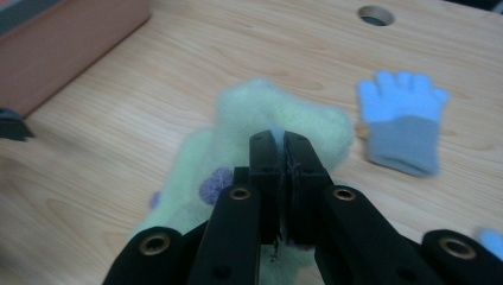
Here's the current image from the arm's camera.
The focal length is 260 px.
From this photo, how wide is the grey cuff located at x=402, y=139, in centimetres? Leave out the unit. 5.9
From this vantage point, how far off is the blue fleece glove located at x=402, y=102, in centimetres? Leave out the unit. 25.4
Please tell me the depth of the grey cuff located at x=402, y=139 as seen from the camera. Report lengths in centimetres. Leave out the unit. 22.4
